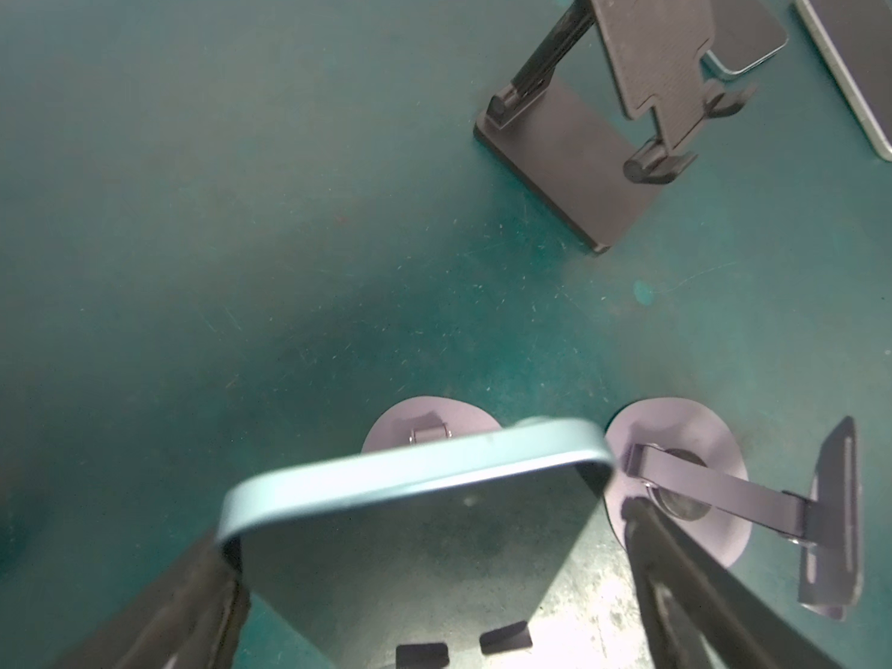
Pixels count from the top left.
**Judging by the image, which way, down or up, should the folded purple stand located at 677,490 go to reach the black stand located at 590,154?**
up

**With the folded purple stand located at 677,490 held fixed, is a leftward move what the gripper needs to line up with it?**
nope

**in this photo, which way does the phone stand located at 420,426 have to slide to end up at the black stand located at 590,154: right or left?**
right

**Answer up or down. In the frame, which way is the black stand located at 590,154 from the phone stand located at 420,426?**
up

